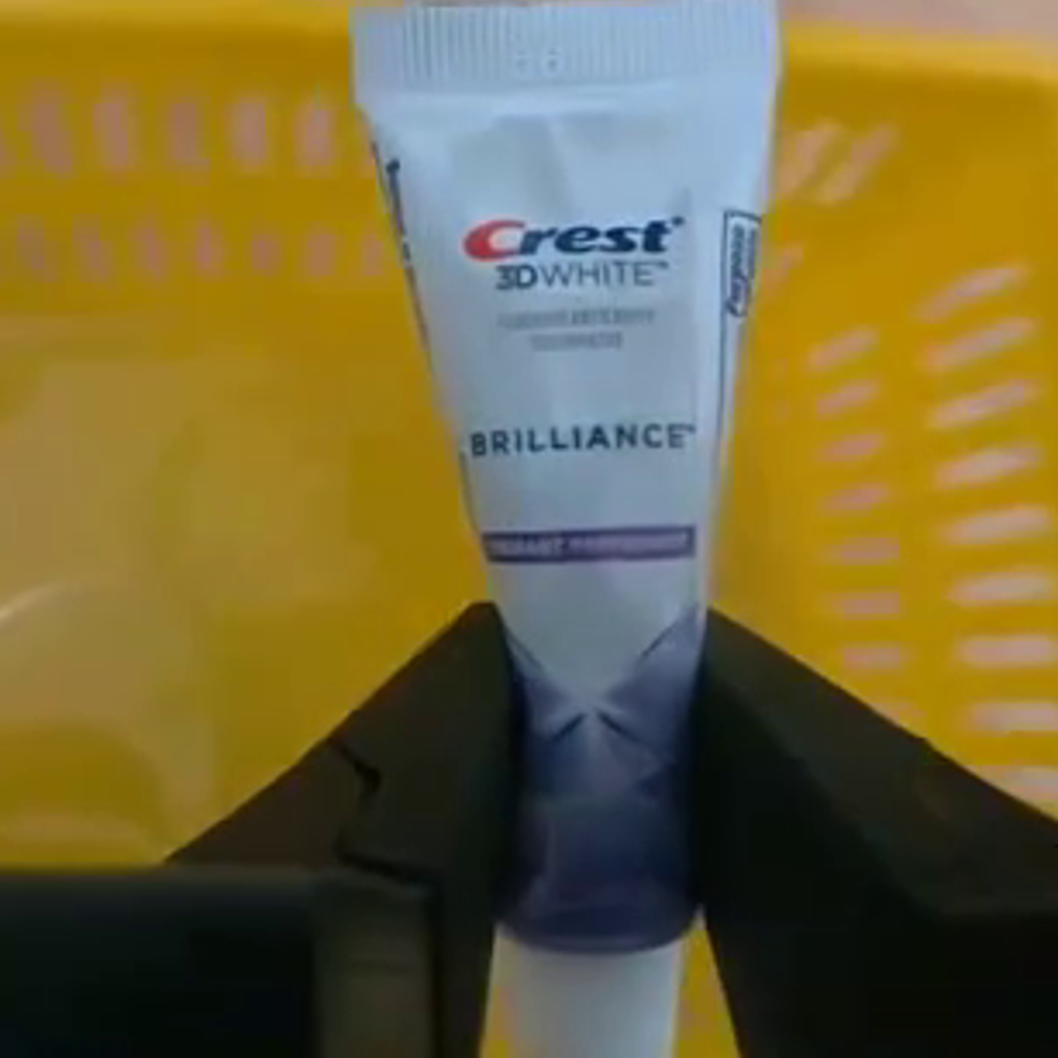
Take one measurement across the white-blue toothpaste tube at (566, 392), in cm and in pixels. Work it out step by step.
True size ≈ 7.3 cm
Endpoints: (566, 1), (566, 949)
Size in the image = 949 - 1 = 948 px
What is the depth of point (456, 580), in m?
0.150
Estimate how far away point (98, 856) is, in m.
0.137
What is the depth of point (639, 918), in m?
0.089
